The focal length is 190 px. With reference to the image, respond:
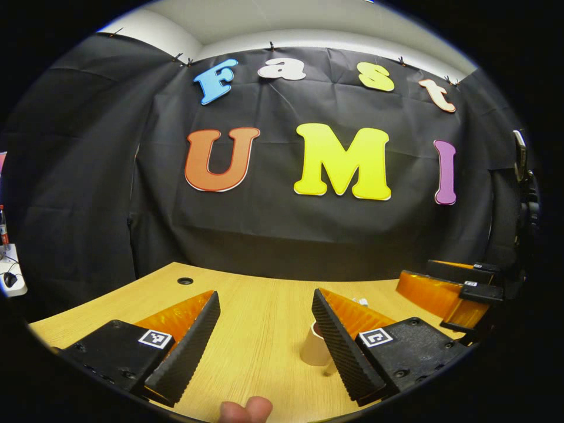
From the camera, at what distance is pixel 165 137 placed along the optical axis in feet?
1.934

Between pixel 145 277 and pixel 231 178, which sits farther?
pixel 231 178

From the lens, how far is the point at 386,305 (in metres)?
0.391

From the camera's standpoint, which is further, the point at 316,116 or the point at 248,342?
the point at 316,116

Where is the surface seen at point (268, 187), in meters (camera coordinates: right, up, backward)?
(-0.045, 0.090, -0.621)

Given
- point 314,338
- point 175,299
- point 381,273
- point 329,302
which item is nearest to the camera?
point 329,302

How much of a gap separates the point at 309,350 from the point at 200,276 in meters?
0.439

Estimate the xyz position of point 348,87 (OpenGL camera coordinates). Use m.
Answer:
(0.297, 0.602, -0.604)

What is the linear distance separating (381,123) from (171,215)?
916mm

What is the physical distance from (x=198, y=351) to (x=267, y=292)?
437 millimetres

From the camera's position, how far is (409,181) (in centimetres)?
59.7

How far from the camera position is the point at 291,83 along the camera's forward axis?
61.5 cm

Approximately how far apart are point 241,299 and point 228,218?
0.315m

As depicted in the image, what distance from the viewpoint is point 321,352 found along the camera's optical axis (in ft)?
0.660

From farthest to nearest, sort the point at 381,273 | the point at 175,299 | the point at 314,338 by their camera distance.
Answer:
the point at 381,273
the point at 175,299
the point at 314,338

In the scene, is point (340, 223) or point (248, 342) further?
point (340, 223)

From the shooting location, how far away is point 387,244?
1.969 feet

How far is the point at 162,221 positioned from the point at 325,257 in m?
0.614

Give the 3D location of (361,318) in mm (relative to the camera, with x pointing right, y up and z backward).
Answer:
(50, -73, -90)

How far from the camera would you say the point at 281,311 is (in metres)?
0.382

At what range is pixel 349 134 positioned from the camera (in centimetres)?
60.2

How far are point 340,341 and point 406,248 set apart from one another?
26.82 inches

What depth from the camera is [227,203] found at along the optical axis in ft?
2.042
